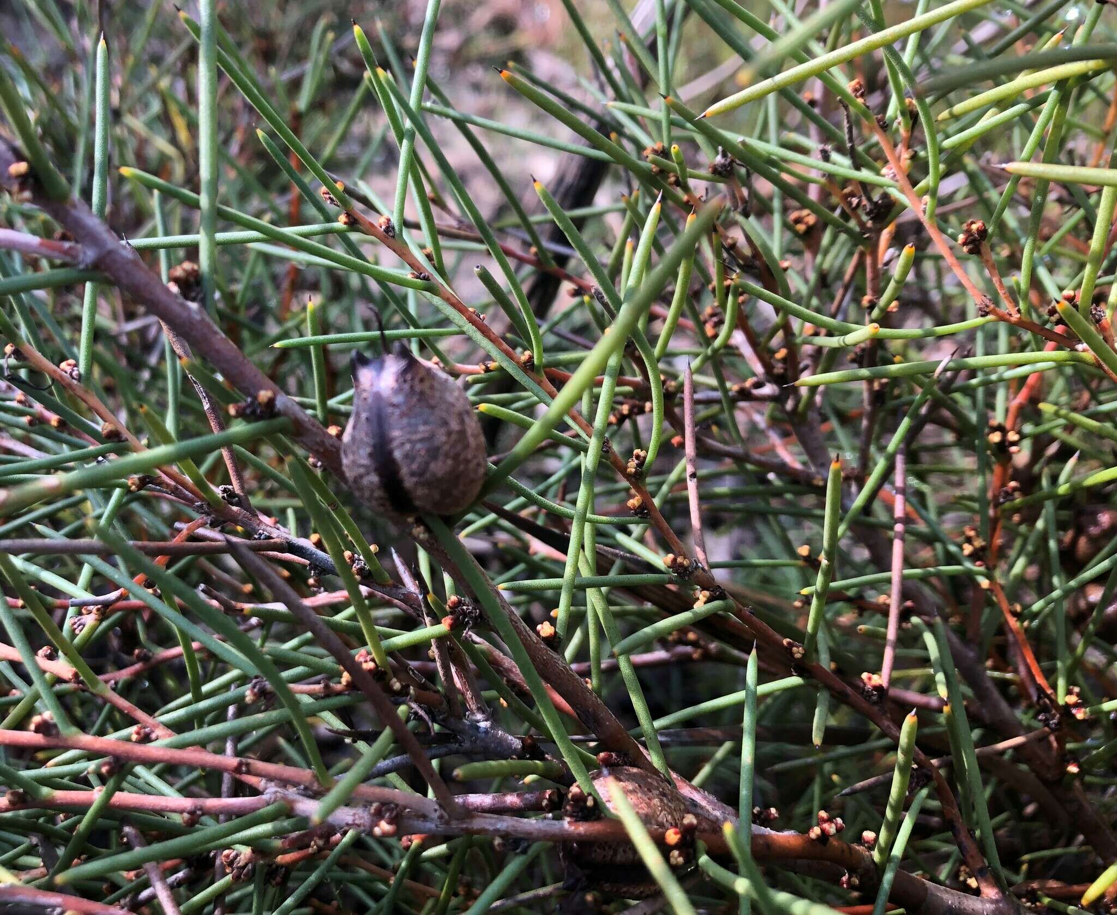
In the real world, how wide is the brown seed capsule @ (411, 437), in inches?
Looks like 0.7 in.

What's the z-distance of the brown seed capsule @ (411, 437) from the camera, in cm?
Close to 16.8 cm.

